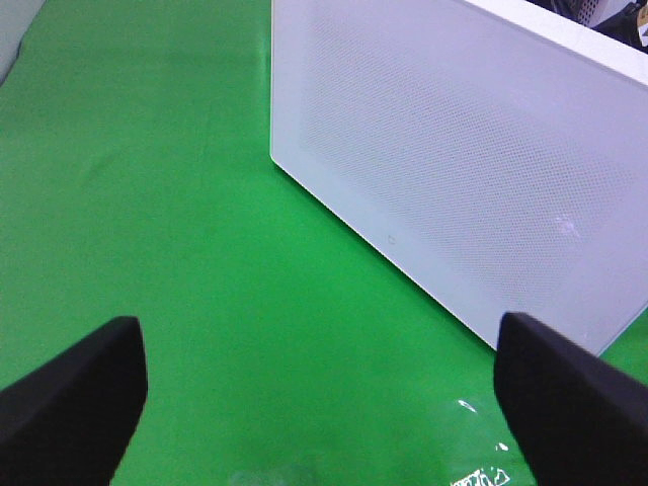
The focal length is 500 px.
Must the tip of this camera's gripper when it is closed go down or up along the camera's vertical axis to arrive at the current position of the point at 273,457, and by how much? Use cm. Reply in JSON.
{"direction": "down", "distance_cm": 13.2}

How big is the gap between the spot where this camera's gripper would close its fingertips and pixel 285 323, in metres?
0.31

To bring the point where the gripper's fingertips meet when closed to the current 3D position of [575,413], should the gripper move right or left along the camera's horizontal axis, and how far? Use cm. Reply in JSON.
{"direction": "right", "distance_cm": 4.5}

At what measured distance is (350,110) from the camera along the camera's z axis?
0.40 m

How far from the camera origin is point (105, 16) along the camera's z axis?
2.557 feet

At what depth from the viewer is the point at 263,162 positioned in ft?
1.84

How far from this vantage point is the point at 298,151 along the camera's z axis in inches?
19.50

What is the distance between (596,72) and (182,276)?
35.4 centimetres

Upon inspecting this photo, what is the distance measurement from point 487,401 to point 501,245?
0.423 feet

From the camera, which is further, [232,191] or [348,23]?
[232,191]

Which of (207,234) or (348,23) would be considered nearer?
(348,23)

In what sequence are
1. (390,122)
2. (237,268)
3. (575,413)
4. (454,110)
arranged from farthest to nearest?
(237,268) → (390,122) → (454,110) → (575,413)

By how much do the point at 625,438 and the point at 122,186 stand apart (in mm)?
523

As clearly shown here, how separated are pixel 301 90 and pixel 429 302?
21.9cm

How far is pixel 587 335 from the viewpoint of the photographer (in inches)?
12.59

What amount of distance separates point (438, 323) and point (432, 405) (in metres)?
0.07

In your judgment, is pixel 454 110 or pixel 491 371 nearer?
pixel 454 110

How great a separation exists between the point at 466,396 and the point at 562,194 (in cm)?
18.2

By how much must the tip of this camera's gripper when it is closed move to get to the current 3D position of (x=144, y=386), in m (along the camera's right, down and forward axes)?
(-0.043, 0.008, 0.000)

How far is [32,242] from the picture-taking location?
47.2 cm

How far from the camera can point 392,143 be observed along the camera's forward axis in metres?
0.38

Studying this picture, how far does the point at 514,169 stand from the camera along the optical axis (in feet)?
0.99

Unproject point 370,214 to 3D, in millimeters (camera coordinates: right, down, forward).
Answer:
(43, -6, 445)

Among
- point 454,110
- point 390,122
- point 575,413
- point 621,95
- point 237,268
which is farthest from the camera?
point 237,268

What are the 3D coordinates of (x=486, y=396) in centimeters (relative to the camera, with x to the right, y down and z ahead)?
(12.6, 13.5, 38.6)

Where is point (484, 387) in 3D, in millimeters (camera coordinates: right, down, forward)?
(126, 129, 391)

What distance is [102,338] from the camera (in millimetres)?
103
